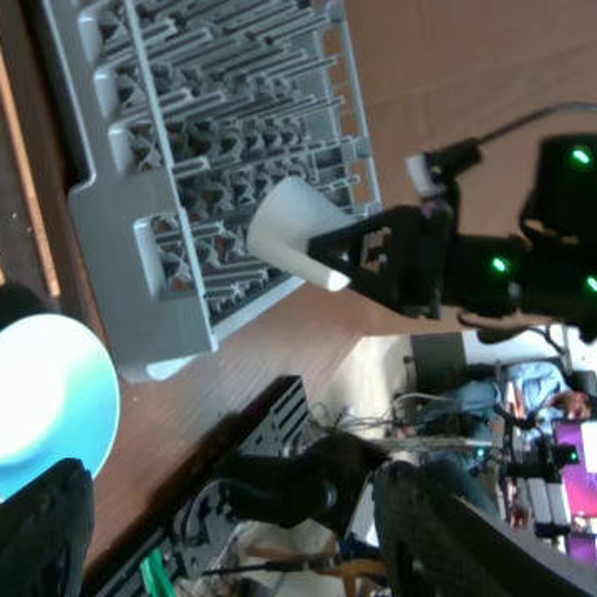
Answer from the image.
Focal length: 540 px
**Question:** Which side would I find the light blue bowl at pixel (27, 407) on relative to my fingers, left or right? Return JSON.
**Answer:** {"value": "left"}

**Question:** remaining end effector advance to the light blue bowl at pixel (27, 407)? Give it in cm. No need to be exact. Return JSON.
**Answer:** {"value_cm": 23}

